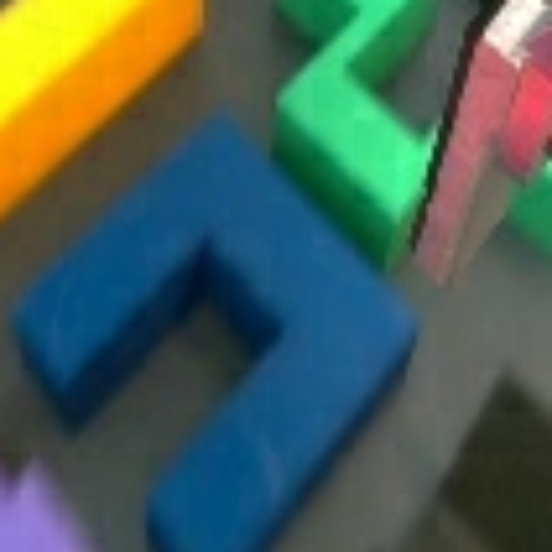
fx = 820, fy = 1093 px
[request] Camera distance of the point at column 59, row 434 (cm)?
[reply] Looks like 28.6cm.
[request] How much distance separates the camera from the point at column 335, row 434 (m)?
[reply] 0.264m from the camera.
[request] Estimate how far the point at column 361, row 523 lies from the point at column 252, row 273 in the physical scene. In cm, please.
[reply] approx 7.3cm
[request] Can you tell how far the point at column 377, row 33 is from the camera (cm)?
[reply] Roughly 34.1cm from the viewpoint.
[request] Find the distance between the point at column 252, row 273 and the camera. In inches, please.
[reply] The point at column 252, row 273 sits about 11.2in away.
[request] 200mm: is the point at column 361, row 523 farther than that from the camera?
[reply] Yep
